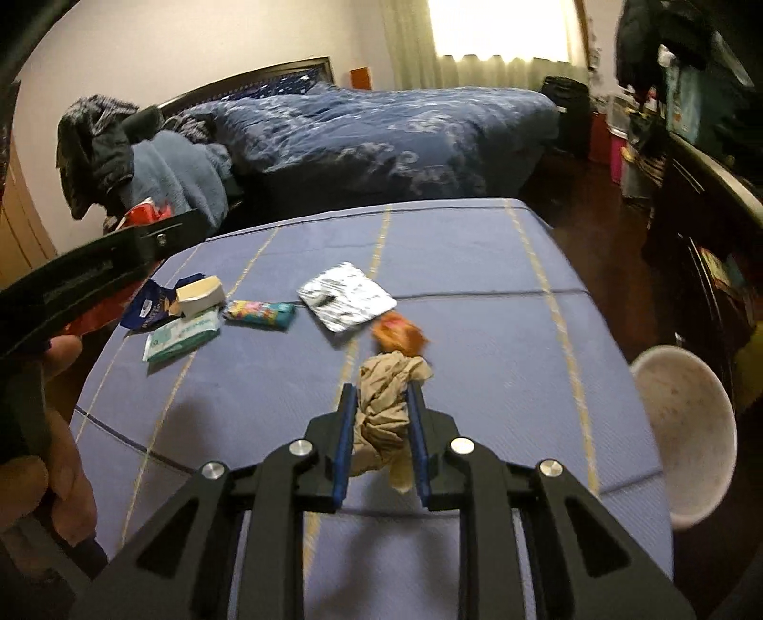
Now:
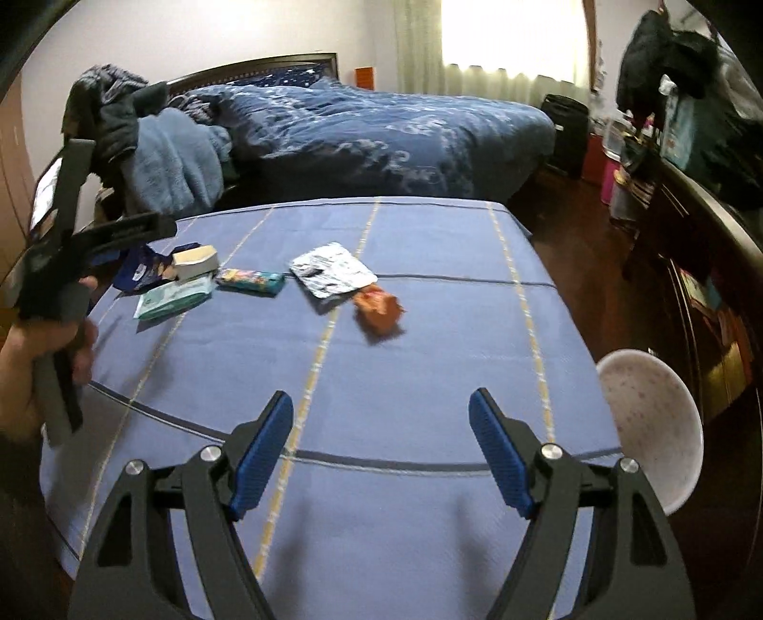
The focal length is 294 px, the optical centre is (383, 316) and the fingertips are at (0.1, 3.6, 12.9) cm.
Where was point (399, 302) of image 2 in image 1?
[421, 332]
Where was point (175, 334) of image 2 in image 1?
[186, 376]
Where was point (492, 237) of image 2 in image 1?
[515, 240]
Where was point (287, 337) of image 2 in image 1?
[303, 377]
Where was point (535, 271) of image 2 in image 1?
[565, 276]
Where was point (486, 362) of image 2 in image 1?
[522, 392]
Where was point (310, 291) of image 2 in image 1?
[323, 323]
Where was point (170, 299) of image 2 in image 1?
[177, 338]
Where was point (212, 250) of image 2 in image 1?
[217, 282]
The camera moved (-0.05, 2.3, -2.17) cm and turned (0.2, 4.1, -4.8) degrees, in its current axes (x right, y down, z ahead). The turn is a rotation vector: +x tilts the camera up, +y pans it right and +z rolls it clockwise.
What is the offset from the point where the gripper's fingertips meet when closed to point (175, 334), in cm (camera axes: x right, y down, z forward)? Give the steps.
In image 1: (186, 376)
Lens distortion: too large to triangulate
Depth by eye ≈ 22.3 cm
Right of the camera ≈ -19.3 cm
Down from the camera ≈ 1.6 cm
From the fingertips = (right, down, depth) − fingertips = (-19.3, 1.6, 22.3) − (0.1, 3.6, 12.9) = (-19.4, -2.0, 9.4) cm
If I closed now, would that point be between the fingertips? no
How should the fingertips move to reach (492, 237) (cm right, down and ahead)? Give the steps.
In image 1: (515, 240)
Lens distortion: too large to triangulate
Depth by eye ≈ 31.2 cm
Right of the camera ≈ 12.6 cm
Down from the camera ≈ -9.1 cm
From the fingertips = (right, down, depth) − fingertips = (12.6, -9.1, 31.2) − (0.1, 3.6, 12.9) = (12.5, -12.7, 18.3) cm
If I closed now, would that point be between the fingertips? no
